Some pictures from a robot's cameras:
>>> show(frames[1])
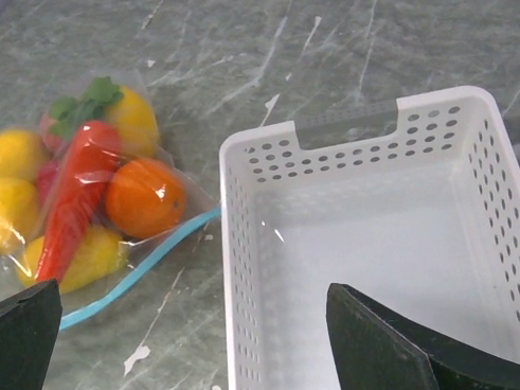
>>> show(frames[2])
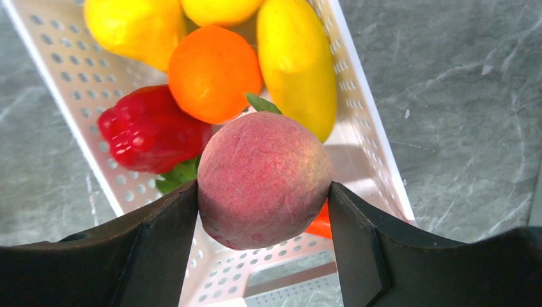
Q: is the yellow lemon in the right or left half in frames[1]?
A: left
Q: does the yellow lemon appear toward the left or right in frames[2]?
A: left
